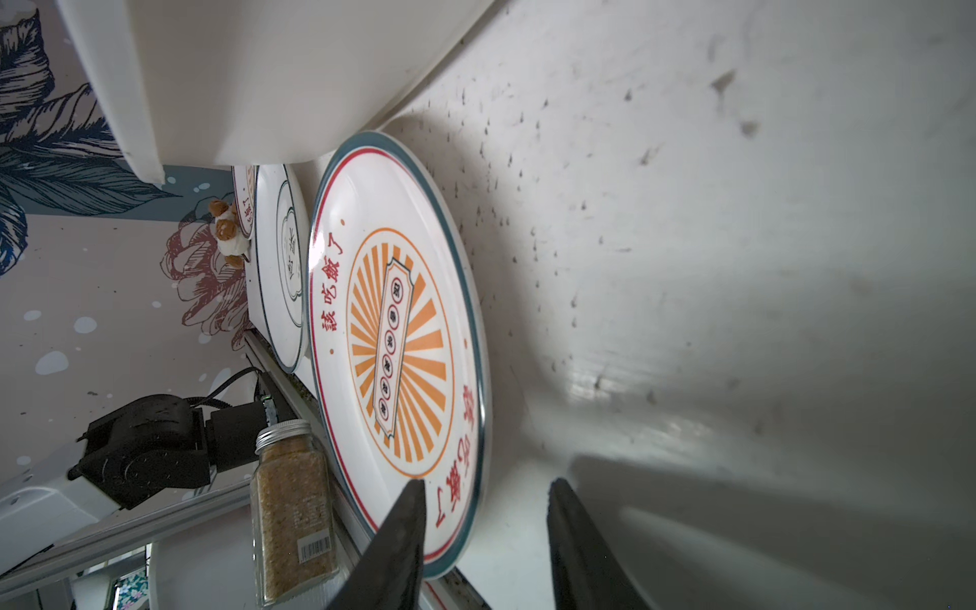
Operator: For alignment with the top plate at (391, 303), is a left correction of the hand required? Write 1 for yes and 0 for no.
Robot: 1
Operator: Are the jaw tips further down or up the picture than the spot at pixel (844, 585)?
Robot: Up.
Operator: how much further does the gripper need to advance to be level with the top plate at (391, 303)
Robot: 8.3 centimetres.
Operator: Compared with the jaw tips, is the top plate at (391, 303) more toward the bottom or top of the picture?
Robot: Top.
